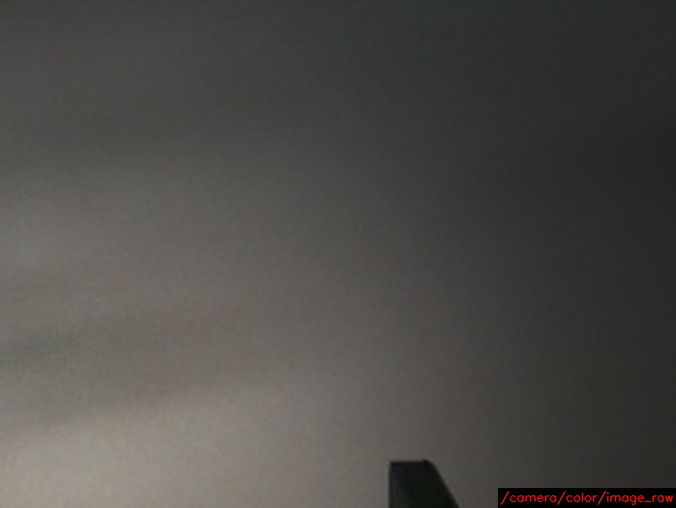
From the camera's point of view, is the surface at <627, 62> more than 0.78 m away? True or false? false
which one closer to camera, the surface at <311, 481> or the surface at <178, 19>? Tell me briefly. The surface at <178, 19>.
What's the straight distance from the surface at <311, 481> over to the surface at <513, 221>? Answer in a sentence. It's about 0.136 m.
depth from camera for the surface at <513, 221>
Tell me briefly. Approximately 0.360 m.
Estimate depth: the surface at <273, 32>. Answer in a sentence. Its depth is about 0.331 m.
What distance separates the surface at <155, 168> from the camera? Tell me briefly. 0.340 m.
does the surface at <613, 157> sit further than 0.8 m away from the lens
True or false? false
